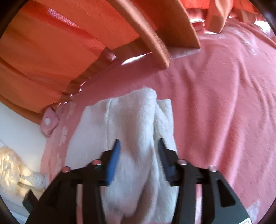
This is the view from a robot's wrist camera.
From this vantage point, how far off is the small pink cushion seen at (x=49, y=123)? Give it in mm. Roughly 536 mm
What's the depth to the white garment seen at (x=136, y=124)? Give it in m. Roughly 0.142 m
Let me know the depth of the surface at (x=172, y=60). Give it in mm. Roughly 270 mm
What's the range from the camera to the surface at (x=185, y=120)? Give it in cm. Roughly 18.4 cm
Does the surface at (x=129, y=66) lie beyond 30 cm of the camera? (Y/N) Y
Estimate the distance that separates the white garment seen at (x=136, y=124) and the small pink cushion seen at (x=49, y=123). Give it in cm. Roughly 72.5 cm
